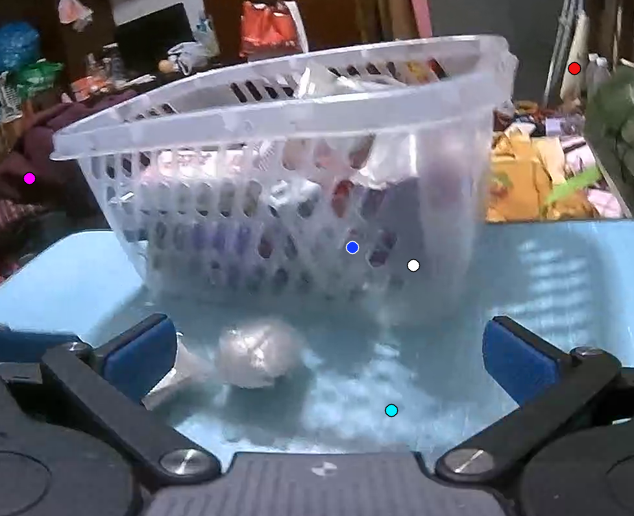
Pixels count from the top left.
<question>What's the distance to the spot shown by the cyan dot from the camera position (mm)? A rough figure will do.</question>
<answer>approx. 214 mm</answer>
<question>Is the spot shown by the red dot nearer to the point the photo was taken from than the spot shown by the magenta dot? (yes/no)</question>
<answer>no</answer>
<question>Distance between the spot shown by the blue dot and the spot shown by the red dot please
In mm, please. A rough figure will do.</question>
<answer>approx. 1614 mm</answer>
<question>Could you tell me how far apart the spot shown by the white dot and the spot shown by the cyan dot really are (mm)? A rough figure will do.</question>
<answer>approx. 71 mm</answer>
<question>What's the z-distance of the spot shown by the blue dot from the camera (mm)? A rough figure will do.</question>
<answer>approx. 240 mm</answer>
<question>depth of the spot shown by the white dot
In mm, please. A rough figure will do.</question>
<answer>approx. 236 mm</answer>
